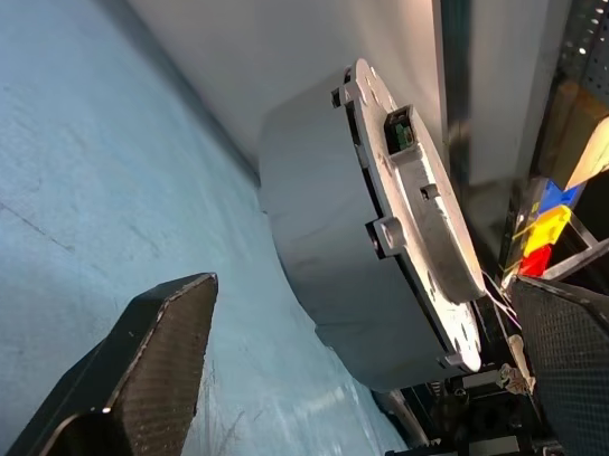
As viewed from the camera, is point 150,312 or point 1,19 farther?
point 1,19

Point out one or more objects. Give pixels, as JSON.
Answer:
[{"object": "lid", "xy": [415, 193]}]

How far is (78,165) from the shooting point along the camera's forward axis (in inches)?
9.41

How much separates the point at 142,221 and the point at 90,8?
0.23 metres

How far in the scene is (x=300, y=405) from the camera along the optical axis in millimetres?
378

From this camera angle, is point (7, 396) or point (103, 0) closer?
point (7, 396)

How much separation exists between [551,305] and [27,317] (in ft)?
0.52

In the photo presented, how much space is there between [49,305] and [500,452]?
17.2cm

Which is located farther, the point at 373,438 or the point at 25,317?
the point at 373,438

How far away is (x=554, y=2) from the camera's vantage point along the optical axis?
0.56m

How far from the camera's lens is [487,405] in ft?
0.53

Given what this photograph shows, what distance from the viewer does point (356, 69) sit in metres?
0.11

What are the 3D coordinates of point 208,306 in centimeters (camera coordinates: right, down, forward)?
(-2.1, 1.7, 9.8)

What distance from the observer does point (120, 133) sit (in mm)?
316

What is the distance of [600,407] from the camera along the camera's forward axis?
0.07 metres

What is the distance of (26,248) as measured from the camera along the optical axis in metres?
0.17

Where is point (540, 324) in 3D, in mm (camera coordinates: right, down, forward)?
(50, 21, 90)

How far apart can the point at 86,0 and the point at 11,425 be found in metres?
0.38
